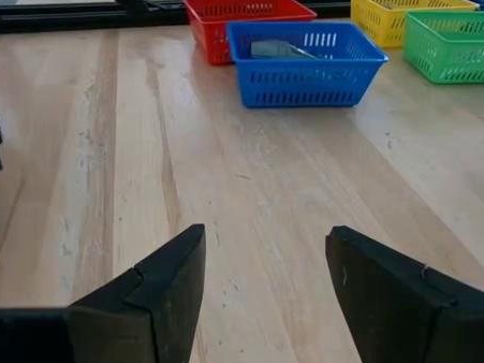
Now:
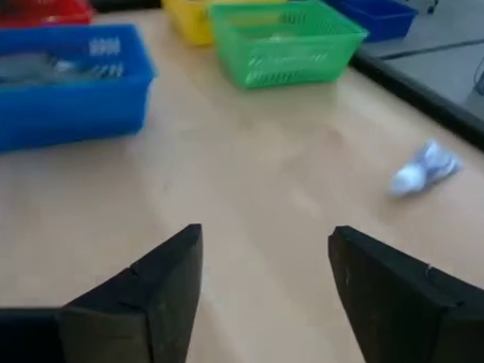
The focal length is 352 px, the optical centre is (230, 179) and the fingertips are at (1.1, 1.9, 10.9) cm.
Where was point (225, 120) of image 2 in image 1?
[424, 107]
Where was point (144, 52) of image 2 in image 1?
[368, 41]
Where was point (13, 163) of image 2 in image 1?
[268, 116]
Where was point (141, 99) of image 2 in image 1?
[370, 77]
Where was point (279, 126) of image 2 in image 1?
[474, 116]
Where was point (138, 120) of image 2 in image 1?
[359, 96]
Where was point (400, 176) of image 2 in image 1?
out of view
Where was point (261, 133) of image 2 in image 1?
[460, 120]
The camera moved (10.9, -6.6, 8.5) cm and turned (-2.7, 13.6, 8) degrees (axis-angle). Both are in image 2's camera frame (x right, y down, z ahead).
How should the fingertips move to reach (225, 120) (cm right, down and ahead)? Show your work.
In image 1: (424, 107)
Lens distortion: small
With the camera's turn undone = (424, 107) rotated by (2.7, -13.6, -8) degrees = (316, 78)
Parallax in x = 316 - 225 = 91 px
Pixels from centre = 316 - 230 = 86 px
Depth = (focal length × move right - pixels from centre × move ahead) / parallax = (352 × 10.9 - 86 × 8.5) / 91 = (3836.8 - 731) / 91 = 3105.8 / 91 = 34.1 cm
Right of the camera = (x - centre x) × depth / focal length = (225 - 230) × 34.1 / 352 = -0.5 cm
Down from the camera = (y - centre y) × depth / focal length = (120 - 179) × 34.1 / 352 = -5.7 cm
From the fingertips = (right, down, depth) - fingertips = (-0.5, -5.7, 34.1) - (1.1, 1.9, 10.9) = (-1.6, -7.6, 23.2) cm
Is that point where the fingertips would close? no
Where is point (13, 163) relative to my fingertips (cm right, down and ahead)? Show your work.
In image 1: (268, 116)
Lens distortion: small
With the camera's turn undone = (268, 116) rotated by (2.7, -13.6, -8) degrees = (174, 99)
Parallax in x = 174 - 13 = 161 px
Pixels from centre = 174 - 230 = -56 px
Depth = (focal length × move right - pixels from centre × move ahead) / parallax = (352 × 10.9 - (-56) × 8.5) / 161 = (3836.8 - (-476)) / 161 = 4312.8 / 161 = 26.8 cm
Right of the camera ≈ -16.7 cm
Down from the camera ≈ -1.2 cm
From the fingertips = (right, down, depth) - fingertips = (-16.7, -1.2, 26.8) - (1.1, 1.9, 10.9) = (-17.8, -3.1, 15.9) cm
Is that point where the fingertips would close? no
